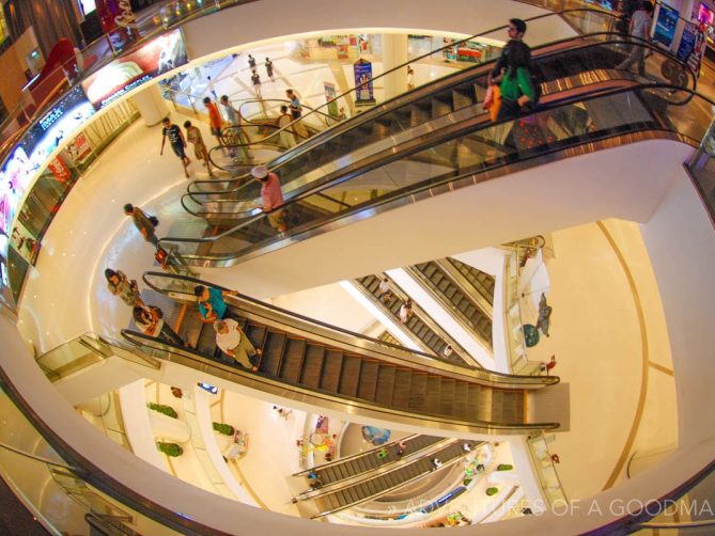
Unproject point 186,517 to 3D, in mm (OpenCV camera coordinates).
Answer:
(-1544, 2255, 4969)

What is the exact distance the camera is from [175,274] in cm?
777

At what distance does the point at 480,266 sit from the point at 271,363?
5217 millimetres

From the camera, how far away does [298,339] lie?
8.51 m

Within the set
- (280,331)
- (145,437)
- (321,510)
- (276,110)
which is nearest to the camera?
(280,331)

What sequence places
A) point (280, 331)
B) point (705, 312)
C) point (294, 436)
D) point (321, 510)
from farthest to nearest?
point (294, 436)
point (321, 510)
point (280, 331)
point (705, 312)

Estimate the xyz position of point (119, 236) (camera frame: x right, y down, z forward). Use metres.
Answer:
(-4.30, -0.57, 9.95)

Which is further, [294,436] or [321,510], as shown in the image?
[294,436]

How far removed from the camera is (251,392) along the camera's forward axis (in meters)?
7.94

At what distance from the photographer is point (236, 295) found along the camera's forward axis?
768 centimetres

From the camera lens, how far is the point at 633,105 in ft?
19.0

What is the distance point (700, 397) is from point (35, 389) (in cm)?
672

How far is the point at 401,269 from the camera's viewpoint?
13.0m

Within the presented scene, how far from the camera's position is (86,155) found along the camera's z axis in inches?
433

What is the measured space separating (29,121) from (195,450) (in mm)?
7367

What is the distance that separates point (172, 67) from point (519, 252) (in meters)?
6.89

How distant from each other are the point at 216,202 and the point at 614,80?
238 inches

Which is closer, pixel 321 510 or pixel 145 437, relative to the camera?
pixel 145 437

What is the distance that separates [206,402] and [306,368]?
4.94 m

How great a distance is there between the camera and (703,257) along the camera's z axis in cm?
520

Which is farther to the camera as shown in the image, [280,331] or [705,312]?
[280,331]

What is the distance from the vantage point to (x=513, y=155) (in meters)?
6.03

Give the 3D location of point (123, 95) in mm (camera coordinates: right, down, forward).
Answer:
(-3907, -2883, 9200)
